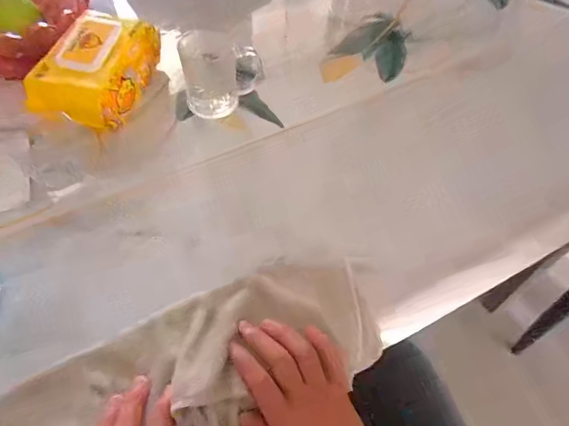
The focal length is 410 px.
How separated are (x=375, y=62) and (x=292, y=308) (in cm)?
43.0

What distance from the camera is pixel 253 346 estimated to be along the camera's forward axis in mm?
359

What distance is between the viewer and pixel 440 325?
122.8 centimetres

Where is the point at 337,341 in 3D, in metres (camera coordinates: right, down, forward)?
(0.048, 0.117, 0.378)

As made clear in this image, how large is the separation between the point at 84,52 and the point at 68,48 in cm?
3.2

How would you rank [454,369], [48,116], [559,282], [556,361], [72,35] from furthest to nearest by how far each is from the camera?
[454,369] > [559,282] > [556,361] > [72,35] > [48,116]

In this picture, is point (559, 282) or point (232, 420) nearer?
point (232, 420)

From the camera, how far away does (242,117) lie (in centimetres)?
55.7

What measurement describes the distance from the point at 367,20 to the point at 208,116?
1.188 feet

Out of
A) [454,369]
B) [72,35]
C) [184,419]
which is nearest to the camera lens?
[184,419]

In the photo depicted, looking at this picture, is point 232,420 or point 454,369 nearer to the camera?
point 232,420

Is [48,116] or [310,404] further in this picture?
[48,116]

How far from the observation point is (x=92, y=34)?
0.53m

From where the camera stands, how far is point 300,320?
0.38m

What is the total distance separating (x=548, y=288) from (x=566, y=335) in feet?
0.65

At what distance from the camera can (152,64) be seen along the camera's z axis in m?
0.58

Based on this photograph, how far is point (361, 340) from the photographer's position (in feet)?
1.27

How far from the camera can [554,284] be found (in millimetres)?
1101

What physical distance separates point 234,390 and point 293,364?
0.06 m

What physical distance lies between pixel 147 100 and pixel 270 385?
419 mm

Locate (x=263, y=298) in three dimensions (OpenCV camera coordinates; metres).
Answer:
(-0.020, 0.082, 0.392)

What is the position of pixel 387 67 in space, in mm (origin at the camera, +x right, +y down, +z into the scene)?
(157, -224, 639)

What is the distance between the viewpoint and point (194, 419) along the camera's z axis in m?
0.34
